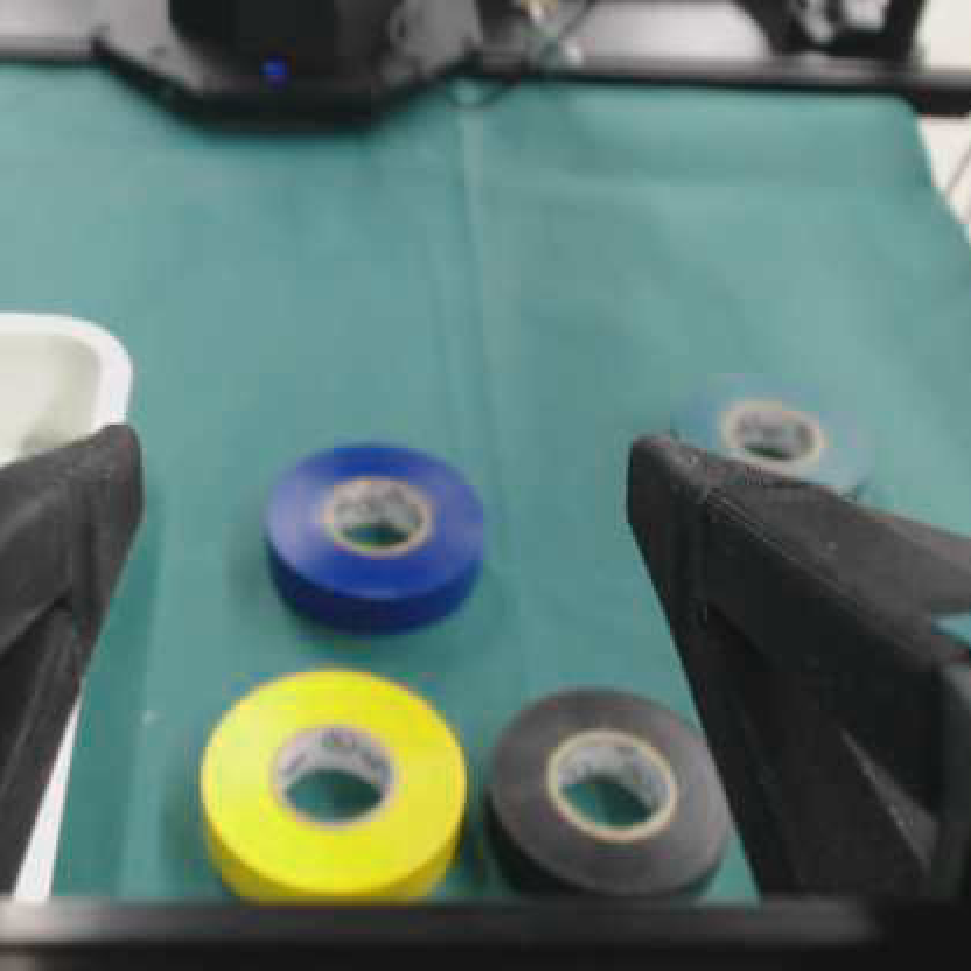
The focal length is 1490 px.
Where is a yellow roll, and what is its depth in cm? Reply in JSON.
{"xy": [353, 724], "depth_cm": 43.8}
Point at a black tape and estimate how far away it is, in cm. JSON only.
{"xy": [570, 736], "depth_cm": 43.7}
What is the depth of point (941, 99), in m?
0.817
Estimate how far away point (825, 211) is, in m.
0.717
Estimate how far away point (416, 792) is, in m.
0.419
